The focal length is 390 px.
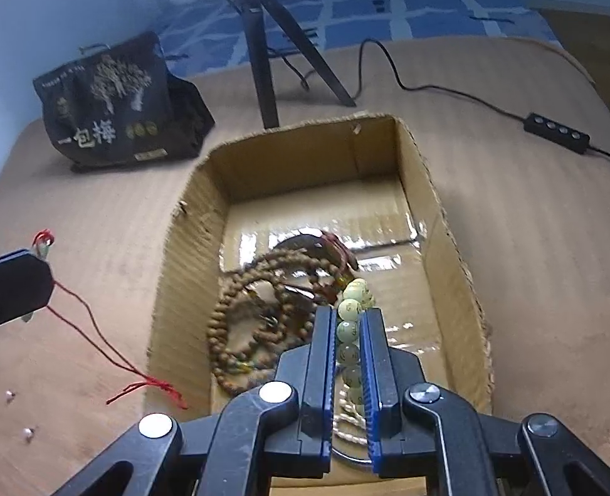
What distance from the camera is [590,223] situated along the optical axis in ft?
0.812

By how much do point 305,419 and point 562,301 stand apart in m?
0.228

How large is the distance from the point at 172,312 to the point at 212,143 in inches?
10.09

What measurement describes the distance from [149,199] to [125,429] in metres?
0.245

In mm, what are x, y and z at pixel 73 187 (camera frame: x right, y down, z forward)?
(-322, -76, 461)

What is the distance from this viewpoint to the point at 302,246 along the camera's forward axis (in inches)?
10.53

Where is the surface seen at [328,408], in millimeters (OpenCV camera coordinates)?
(5, 34, 78)

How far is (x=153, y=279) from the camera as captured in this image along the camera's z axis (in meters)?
0.326

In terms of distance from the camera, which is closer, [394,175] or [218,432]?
[218,432]

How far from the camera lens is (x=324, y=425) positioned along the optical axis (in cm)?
7.5

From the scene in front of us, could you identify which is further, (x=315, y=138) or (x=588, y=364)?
(x=315, y=138)

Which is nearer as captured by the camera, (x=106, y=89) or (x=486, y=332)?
(x=486, y=332)

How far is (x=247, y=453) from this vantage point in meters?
0.065

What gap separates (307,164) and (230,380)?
183 mm

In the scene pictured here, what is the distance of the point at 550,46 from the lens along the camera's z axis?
16.25 inches

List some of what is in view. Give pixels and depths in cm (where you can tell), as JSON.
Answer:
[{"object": "coiled brown wooden bead necklace", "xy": [262, 313]}, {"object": "tan bed cover", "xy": [557, 257], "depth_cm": 24.1}, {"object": "pale cream bead bracelet", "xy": [348, 313]}]

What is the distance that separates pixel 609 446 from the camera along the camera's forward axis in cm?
15.7

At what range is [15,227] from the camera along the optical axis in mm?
446
